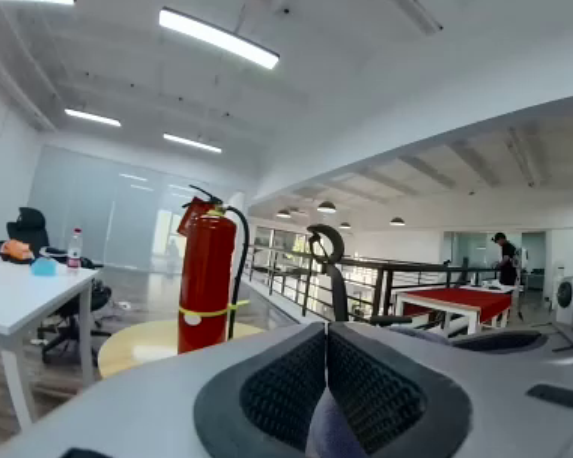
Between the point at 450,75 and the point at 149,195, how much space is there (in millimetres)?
5887

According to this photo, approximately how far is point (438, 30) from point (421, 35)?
0.860 feet

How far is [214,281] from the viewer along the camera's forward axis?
0.58m

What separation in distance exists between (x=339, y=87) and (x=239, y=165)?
359.5cm

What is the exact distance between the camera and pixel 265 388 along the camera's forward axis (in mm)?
69

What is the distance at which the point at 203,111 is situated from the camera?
4.70 m

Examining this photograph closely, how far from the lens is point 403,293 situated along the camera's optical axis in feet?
6.89

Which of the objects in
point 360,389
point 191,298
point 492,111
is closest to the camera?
point 360,389

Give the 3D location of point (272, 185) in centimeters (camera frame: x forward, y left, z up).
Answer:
(494.1, 30.7, 95.0)

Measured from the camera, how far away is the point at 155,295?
3.51 meters

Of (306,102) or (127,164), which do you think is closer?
(306,102)

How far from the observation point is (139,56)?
3082 mm

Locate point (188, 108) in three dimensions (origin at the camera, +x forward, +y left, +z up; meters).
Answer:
(4.573, 2.235, 2.605)

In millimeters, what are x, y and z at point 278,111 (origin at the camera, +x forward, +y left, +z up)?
(4260, 203, 2349)

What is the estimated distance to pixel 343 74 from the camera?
9.515 ft

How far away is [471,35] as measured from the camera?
4.070 feet

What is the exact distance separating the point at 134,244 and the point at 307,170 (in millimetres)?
4144

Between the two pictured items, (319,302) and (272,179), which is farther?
(272,179)

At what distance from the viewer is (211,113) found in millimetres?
4738

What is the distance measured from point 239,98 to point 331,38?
7.487 ft

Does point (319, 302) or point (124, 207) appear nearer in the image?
point (319, 302)

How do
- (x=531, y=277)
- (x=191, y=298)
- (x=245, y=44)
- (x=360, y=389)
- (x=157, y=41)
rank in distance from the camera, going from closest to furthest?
1. (x=360, y=389)
2. (x=191, y=298)
3. (x=245, y=44)
4. (x=157, y=41)
5. (x=531, y=277)

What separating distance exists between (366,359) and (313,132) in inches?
154.79
